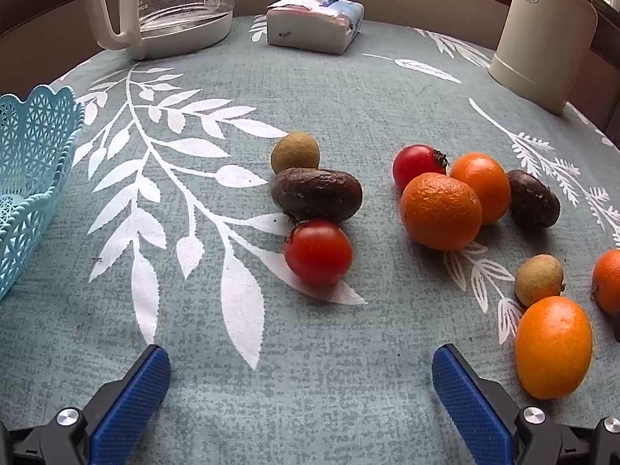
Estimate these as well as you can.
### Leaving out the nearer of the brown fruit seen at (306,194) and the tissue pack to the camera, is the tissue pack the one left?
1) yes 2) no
1

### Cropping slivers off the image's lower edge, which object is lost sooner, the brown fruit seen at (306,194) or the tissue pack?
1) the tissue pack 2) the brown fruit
2

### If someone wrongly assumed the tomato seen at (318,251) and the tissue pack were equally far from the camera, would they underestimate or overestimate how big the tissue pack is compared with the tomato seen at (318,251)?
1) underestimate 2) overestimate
1

